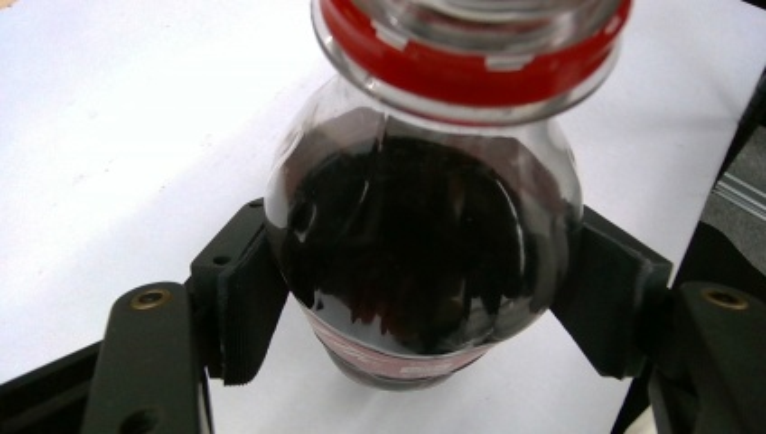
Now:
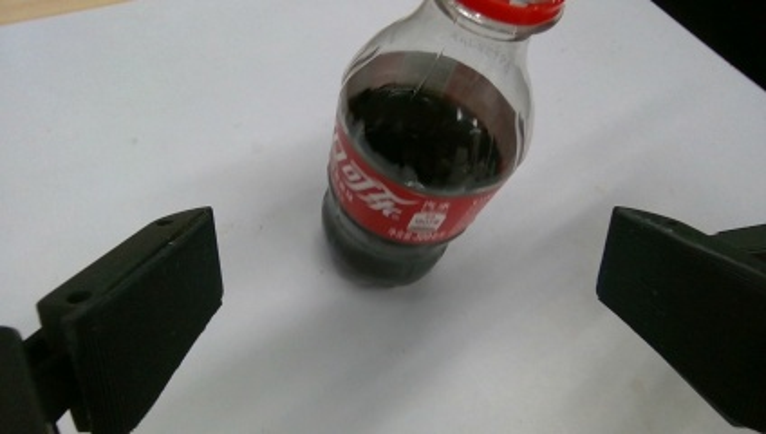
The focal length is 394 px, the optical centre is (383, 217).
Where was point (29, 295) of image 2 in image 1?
out of view
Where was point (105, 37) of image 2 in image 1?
out of view
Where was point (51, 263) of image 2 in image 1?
out of view
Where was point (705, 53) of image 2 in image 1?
out of view
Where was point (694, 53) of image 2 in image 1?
out of view
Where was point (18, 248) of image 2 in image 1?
out of view
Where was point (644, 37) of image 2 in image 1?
out of view
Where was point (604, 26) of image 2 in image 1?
out of view
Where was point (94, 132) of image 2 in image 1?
out of view
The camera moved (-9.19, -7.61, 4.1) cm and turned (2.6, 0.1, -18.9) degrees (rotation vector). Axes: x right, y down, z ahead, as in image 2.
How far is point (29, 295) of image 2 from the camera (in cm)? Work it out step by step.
Same point in image 1: out of view, so can't triangulate
Depth by eye ≈ 16.7 cm
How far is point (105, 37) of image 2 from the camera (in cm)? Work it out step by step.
Same point in image 1: out of view, so can't triangulate
Depth by eye ≈ 23.8 cm
